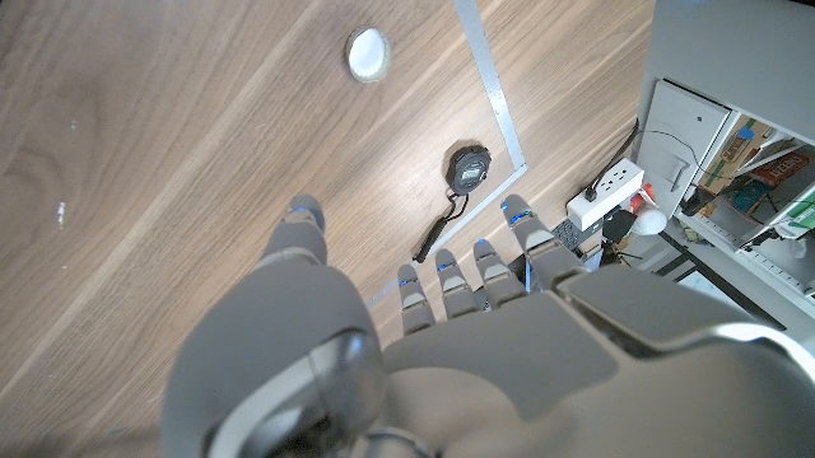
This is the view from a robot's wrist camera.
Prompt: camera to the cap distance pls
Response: The depth is 0.247 m.

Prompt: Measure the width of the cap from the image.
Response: 0.038 m or so.

